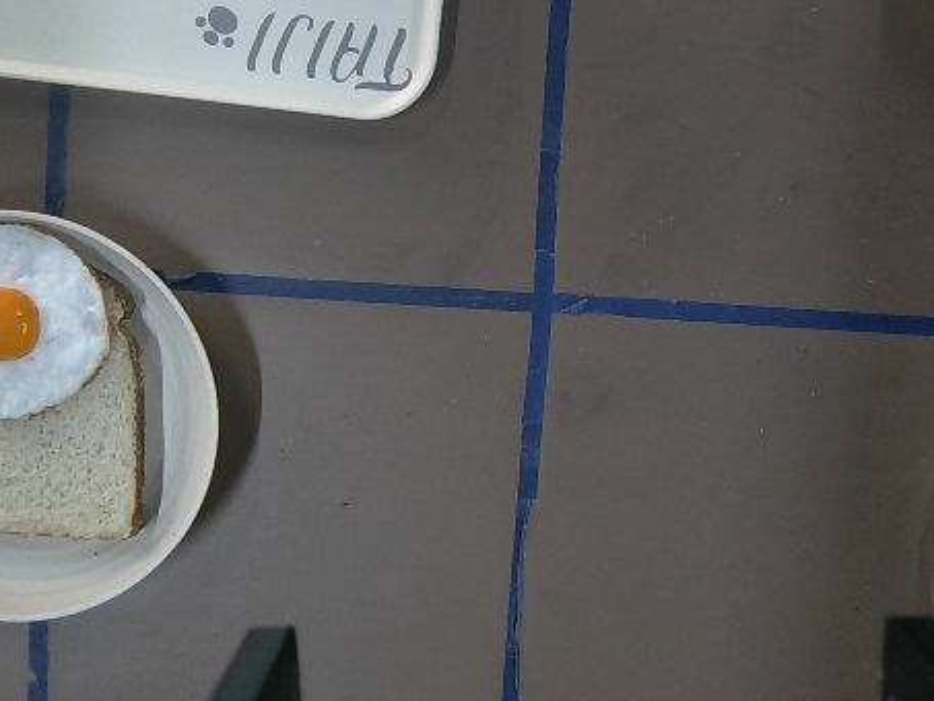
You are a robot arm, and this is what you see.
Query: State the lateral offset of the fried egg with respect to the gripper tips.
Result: 24.8cm to the left.
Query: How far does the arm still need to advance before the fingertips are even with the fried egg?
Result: 29.0cm.
